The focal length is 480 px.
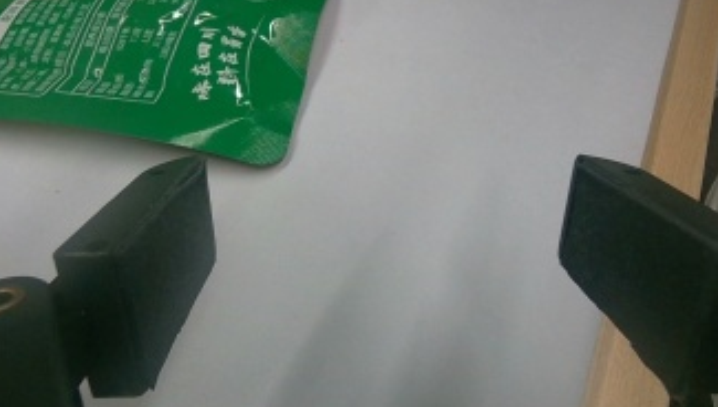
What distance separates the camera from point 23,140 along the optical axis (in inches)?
6.65

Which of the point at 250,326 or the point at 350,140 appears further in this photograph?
the point at 350,140

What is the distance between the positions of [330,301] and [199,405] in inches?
1.70

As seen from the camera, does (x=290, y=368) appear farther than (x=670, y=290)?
Yes

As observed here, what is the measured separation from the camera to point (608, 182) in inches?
3.48

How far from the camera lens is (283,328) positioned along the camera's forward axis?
134 mm

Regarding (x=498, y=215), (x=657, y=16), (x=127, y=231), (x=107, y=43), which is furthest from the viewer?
(x=657, y=16)

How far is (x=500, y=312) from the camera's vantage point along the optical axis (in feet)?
0.454

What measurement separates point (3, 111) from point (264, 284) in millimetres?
113

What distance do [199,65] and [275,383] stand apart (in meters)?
0.117

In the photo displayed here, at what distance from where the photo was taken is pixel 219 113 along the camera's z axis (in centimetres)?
16.7

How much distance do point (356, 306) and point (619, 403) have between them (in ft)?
0.243

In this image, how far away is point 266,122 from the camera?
16.9cm

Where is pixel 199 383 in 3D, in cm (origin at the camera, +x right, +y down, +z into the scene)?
(-4.2, 4.7, 12.5)

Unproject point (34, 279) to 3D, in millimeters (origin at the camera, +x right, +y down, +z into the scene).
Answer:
(-47, 11, 68)

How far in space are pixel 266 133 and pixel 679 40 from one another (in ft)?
0.705

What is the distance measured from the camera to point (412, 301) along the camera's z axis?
0.457 feet

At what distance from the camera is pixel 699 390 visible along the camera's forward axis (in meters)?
0.075

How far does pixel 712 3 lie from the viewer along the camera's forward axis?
256mm

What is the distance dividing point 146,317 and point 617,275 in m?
0.081

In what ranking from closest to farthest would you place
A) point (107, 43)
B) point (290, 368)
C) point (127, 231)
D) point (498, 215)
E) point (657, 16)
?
1. point (127, 231)
2. point (290, 368)
3. point (498, 215)
4. point (107, 43)
5. point (657, 16)

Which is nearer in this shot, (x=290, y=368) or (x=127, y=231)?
(x=127, y=231)

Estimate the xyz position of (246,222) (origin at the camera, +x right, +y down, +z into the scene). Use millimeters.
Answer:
(-36, 6, 153)
